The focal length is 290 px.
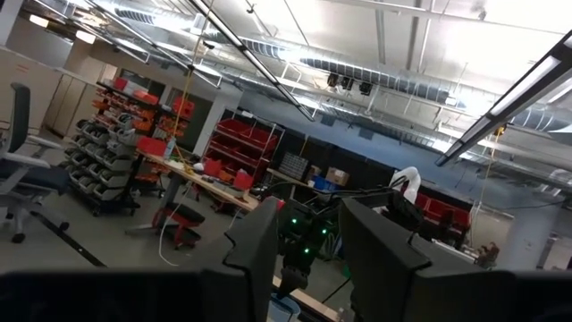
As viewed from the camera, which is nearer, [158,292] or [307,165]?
[158,292]

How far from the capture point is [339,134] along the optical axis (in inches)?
195.54

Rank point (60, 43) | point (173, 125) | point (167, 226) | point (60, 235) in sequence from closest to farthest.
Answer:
point (60, 235), point (167, 226), point (173, 125), point (60, 43)

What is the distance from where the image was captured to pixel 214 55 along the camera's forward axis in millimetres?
5149

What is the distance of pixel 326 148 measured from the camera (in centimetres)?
489.8

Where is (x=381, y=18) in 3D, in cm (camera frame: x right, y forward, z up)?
(94.0, 289.4, 146.0)

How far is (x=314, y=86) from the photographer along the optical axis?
4656 millimetres

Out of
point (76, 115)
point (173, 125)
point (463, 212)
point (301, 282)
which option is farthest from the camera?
point (76, 115)

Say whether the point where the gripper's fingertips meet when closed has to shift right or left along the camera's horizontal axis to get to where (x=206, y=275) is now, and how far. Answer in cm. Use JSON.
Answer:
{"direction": "left", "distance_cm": 2.1}

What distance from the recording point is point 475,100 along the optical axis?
3.26 metres

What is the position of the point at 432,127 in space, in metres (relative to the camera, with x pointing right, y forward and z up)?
(2.036, 4.064, 0.507)

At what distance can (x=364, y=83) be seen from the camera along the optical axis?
4272mm

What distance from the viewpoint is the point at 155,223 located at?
2955 mm

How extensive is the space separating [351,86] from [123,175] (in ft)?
10.77

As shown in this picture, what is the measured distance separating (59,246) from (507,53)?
4.06m

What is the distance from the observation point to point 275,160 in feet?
16.00

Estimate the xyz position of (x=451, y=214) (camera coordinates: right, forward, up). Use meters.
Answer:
(2.074, 3.636, -0.642)

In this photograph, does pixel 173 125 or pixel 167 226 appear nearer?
pixel 167 226

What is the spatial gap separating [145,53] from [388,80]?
421.2 centimetres

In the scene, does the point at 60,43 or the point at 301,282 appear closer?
the point at 301,282

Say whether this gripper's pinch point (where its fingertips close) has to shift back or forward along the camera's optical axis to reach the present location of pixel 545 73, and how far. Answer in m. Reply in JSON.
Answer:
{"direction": "forward", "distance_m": 1.541}

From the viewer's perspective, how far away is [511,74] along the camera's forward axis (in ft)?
9.29

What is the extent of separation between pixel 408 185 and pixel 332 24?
2032 millimetres

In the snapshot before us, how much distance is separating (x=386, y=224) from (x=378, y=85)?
407.3cm

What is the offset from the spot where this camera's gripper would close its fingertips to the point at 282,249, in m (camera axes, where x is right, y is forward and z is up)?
(-0.022, 0.557, -0.178)

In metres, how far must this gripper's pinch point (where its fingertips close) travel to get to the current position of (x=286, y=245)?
0.58

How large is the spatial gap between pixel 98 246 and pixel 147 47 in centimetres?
403.6
